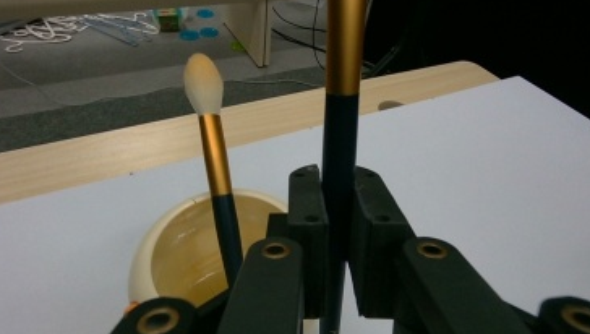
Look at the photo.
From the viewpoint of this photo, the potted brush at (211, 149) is 0.193 m away.
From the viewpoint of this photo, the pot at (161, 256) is 0.192 m away.
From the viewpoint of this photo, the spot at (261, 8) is 1.587 m away.
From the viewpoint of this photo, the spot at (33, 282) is 0.263 m away.
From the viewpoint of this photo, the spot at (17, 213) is 0.306 m away.
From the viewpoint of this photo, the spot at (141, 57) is 1.783 m away.
